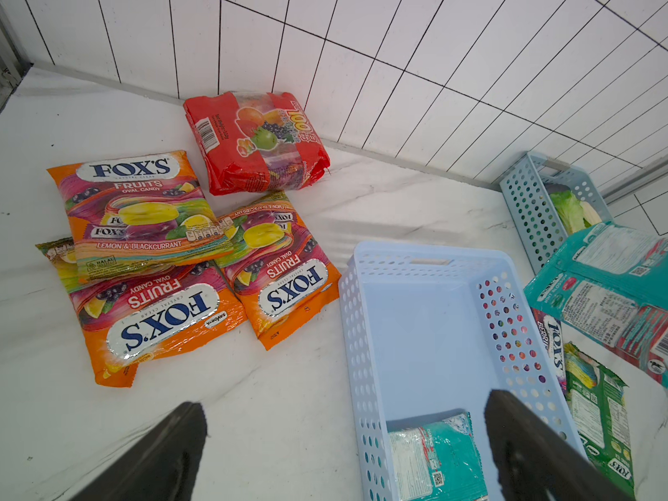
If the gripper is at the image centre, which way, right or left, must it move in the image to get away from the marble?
Right.
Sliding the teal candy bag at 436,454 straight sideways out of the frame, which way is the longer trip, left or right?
Left.
